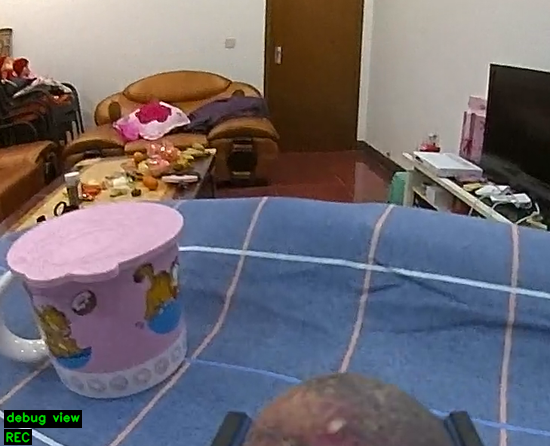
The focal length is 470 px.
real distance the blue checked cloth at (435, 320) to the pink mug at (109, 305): 18 cm
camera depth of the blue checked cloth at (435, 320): 25 cm
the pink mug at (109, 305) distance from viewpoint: 21 cm
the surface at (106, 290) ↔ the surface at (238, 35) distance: 412 cm
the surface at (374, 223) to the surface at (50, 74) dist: 433 cm
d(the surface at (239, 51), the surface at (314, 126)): 101 cm
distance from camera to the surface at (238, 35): 394 cm
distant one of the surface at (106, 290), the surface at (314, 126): the surface at (314, 126)
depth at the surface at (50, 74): 377 cm
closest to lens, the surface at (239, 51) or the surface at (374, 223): the surface at (374, 223)
